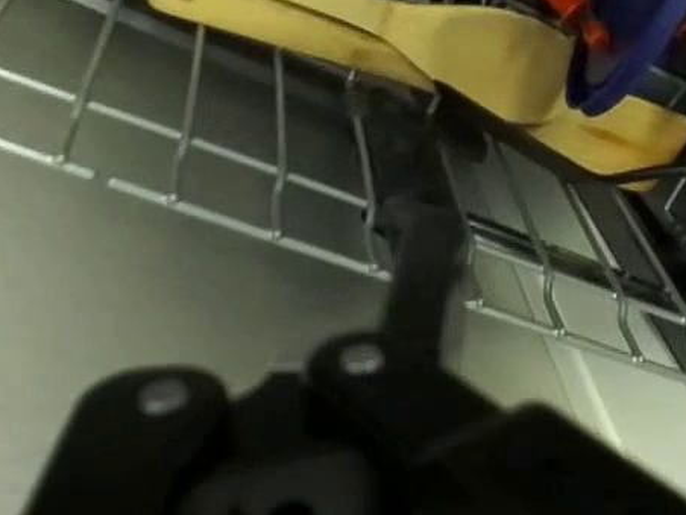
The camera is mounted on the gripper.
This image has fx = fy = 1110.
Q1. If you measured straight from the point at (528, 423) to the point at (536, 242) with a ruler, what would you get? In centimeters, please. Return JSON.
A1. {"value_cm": 49.5}

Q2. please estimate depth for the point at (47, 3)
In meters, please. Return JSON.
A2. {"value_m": 0.562}

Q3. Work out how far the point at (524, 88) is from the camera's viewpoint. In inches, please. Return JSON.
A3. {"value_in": 23.5}

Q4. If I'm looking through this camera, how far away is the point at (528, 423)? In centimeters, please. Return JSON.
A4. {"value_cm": 9.8}

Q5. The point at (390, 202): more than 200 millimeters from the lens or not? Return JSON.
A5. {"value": true}

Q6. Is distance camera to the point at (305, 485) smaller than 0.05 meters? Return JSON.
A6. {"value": false}

